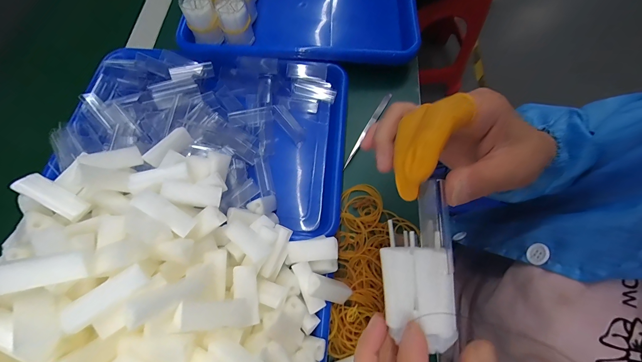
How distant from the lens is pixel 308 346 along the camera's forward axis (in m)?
0.245

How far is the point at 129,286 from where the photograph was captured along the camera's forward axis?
0.585 feet

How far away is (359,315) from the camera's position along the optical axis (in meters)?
0.281

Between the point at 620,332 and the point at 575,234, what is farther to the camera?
the point at 575,234

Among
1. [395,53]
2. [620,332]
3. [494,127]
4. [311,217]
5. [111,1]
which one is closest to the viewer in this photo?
[494,127]

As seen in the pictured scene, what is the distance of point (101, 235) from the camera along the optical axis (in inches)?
8.56

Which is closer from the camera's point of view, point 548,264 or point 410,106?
point 410,106

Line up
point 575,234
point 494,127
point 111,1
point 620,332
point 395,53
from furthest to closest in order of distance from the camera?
point 111,1, point 395,53, point 575,234, point 620,332, point 494,127

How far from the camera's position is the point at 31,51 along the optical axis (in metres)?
1.577

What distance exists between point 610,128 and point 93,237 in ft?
1.495

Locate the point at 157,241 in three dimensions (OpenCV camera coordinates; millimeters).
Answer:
(-116, 42, 203)

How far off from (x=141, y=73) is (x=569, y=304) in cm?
52.3

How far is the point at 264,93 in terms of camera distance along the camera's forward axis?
0.376 metres

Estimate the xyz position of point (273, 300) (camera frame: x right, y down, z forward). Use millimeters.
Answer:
(-39, 98, 238)

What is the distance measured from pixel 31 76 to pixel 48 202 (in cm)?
207.5

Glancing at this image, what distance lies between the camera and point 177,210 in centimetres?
22.1

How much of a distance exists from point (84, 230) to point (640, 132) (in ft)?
1.497

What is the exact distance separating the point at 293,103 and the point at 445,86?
0.962 meters

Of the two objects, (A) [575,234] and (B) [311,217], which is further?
(B) [311,217]

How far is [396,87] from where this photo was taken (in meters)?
0.423

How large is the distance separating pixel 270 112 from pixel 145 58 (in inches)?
7.48

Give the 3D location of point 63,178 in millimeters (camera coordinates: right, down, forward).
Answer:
(-213, -2, 237)

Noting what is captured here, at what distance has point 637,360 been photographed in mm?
187
